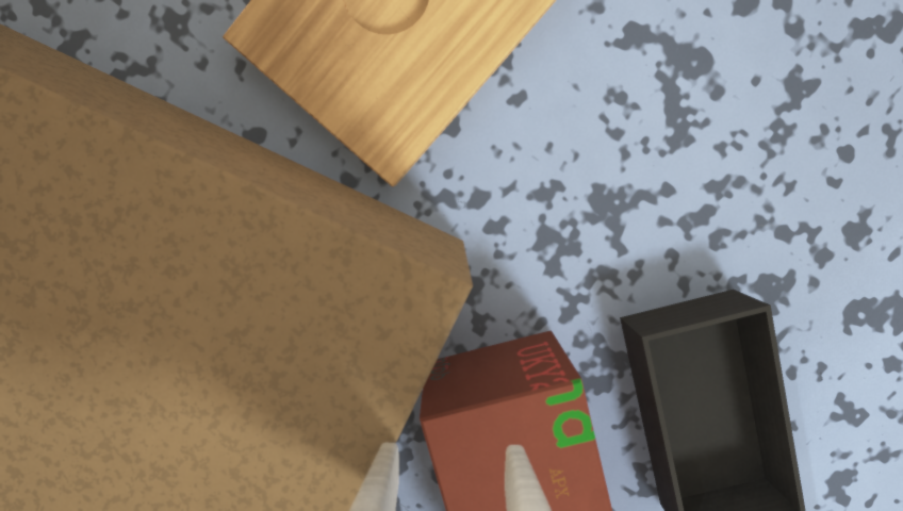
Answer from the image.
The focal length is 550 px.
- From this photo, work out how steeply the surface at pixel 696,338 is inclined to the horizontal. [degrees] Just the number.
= 0
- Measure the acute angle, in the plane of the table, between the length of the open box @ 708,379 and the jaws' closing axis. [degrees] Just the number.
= 75
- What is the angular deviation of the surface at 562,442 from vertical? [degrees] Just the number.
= 90
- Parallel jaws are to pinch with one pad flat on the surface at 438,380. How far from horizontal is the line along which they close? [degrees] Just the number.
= 0
